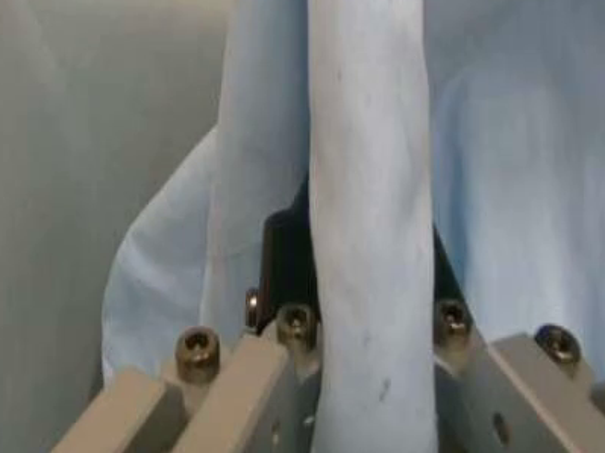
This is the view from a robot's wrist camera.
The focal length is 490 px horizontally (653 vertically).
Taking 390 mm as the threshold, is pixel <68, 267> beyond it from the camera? Yes
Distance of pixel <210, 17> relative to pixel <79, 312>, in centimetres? 32 cm
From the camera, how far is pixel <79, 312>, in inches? 24 in
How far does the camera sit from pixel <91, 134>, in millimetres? 623 mm
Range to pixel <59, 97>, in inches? 23 in
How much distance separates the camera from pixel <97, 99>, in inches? 24 in
